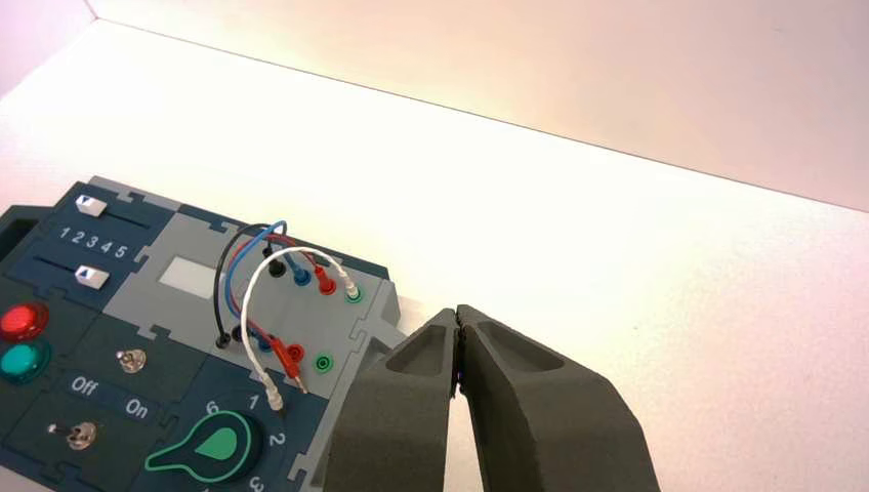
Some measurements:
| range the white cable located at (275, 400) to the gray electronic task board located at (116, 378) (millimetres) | 129 |
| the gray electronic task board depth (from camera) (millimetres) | 315 |
